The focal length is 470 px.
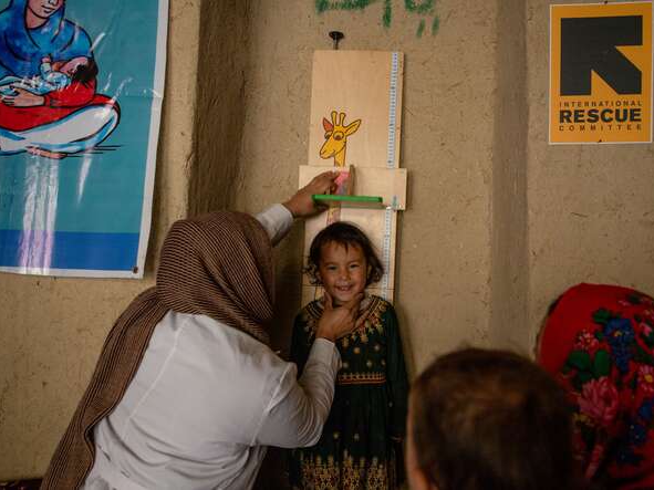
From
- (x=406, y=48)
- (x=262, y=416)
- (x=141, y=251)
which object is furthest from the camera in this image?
(x=406, y=48)

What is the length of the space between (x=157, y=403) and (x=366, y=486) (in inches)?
34.6

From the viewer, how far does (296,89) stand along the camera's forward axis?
207 cm

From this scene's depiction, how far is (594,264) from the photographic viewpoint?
1397 millimetres

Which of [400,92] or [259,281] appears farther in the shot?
[400,92]

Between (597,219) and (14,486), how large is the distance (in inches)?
82.8

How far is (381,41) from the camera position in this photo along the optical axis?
2.03 metres

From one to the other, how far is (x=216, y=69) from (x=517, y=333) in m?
1.49

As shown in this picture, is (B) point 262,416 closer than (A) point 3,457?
Yes

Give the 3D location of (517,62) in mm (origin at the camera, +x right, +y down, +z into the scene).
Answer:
(661, -634, 1634)

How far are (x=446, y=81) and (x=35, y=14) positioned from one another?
157cm

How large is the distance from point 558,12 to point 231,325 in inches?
53.9

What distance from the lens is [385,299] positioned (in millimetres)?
1861

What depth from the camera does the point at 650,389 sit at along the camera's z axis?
2.98 ft

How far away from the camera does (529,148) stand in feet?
4.80

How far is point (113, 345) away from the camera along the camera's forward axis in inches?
51.1

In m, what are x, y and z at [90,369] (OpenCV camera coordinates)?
(-0.85, 0.45, 1.72)

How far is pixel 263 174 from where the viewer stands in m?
2.06

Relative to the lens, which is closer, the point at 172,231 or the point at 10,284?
the point at 172,231

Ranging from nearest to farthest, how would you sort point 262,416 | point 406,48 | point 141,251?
point 262,416, point 141,251, point 406,48

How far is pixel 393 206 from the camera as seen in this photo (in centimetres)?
190

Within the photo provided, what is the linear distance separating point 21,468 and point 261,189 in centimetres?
138

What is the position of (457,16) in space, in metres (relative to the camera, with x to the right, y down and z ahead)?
(0.55, -0.97, 1.99)
